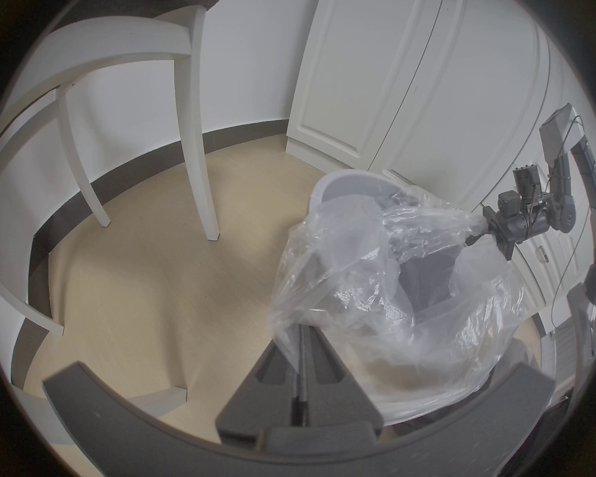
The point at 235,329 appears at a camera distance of 0.261 m.
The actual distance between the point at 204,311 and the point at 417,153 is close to 0.723 m.
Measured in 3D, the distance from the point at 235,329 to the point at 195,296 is 0.104 m.
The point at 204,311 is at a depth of 0.265 m.
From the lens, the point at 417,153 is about 0.414 m away.
